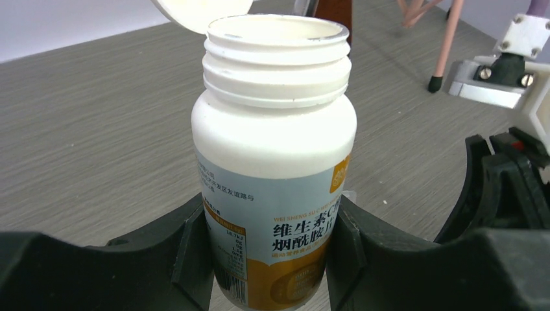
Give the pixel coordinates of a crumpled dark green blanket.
I can't find the crumpled dark green blanket in this picture.
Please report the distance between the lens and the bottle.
Estimated at 0.066m.
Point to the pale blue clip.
I don't see a pale blue clip.
